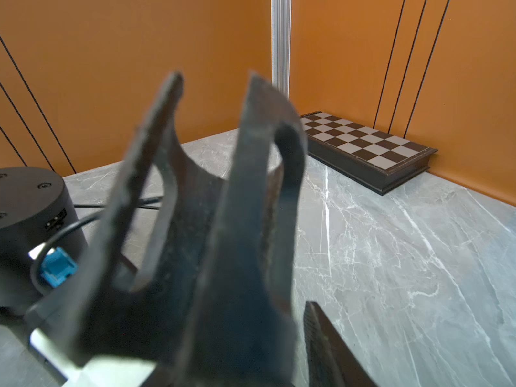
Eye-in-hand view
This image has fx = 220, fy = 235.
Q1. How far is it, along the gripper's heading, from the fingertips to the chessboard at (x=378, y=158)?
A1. 32.1 cm

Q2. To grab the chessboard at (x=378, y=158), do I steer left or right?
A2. Right

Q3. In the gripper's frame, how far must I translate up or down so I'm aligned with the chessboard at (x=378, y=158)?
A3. Down: 4.2 cm

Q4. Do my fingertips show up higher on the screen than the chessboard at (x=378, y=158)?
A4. No

